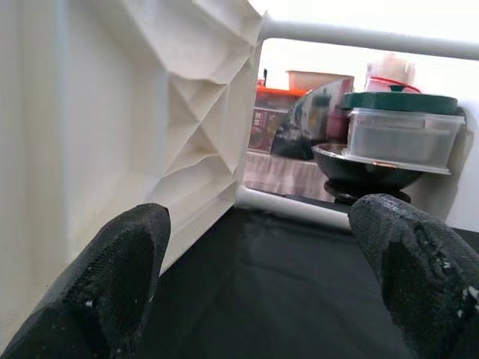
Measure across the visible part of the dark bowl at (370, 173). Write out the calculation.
Physical size: about 27.3 cm
Edge pixels: (314, 154), (405, 186)
Size in pixels = sqrt((405 - 314)^2 + (186 - 154)^2) = 96 px
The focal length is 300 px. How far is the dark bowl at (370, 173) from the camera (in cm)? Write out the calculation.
Distance = focal length * physical size / size in pixels = 300 * 27.3 / 96 = 85.3 cm
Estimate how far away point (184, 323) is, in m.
0.325
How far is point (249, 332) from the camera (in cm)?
33.2
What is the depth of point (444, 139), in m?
0.823
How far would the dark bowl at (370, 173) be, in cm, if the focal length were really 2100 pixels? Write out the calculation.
Distance = focal length * physical size / size in pixels = 2100 * 27.3 / 96 = 597.2 cm
